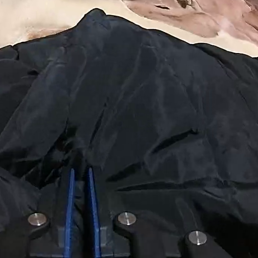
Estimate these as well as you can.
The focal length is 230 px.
> I wonder if the surface at [199, 185] is further away from the camera than the surface at [202, 105]. True or false?
False.
> Can you tell how far the large black padded jacket at pixel [156, 100] is from the camera? Measure in inches. Just the number.
5.5
> Please compute the straight-line distance between the large black padded jacket at pixel [156, 100] and the surface at [116, 179]. Measure in inches. Just the number.
2.1
> How far back from the lens is the surface at [41, 155]? Measure in inches. Just the number.
4.2
> Please report the distance between the lens and the surface at [114, 172]. Measure in inches. Just the number.
4.6
> What is the depth value of the surface at [172, 44]? Measure in inches. Just the number.
7.0
> What distance is there between the surface at [172, 44] and the surface at [41, 155]? Measure in inches. Just the number.
5.3
> Estimate the distance from the camera to the surface at [15, 59]. Measure in inches. Just the number.
5.6
